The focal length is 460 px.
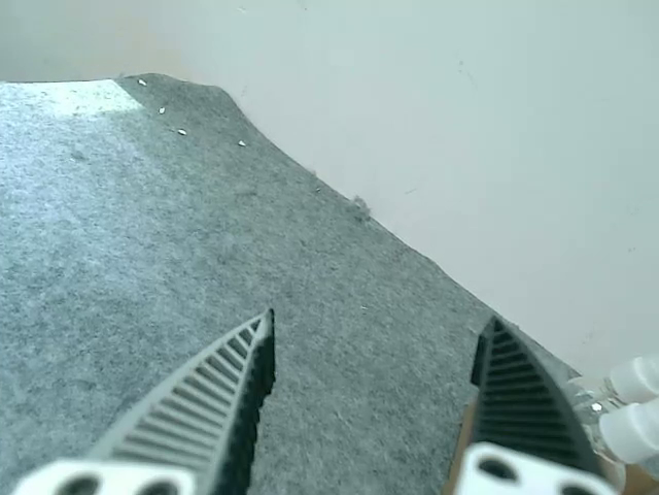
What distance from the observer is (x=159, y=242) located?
30.5cm

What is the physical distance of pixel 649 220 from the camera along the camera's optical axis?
14.60 inches

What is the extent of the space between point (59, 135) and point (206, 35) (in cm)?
22.6

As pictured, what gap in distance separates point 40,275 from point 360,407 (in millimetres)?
193

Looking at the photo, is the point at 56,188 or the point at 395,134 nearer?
the point at 56,188

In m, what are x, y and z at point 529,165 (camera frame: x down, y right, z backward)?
(-0.073, 0.171, -0.391)

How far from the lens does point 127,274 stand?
27.7cm

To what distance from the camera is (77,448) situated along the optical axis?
20.0 centimetres

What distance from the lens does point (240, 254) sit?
0.329 metres

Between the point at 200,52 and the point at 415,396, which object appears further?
the point at 200,52

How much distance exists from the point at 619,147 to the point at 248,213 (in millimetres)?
291

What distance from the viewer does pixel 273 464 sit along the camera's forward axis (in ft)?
0.759

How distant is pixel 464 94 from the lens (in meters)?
0.397

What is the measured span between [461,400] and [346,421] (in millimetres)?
92

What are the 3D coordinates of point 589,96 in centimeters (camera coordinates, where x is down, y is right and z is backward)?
(-11.9, 20.0, -35.5)

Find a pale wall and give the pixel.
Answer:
(463, 125)

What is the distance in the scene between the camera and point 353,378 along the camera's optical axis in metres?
0.289
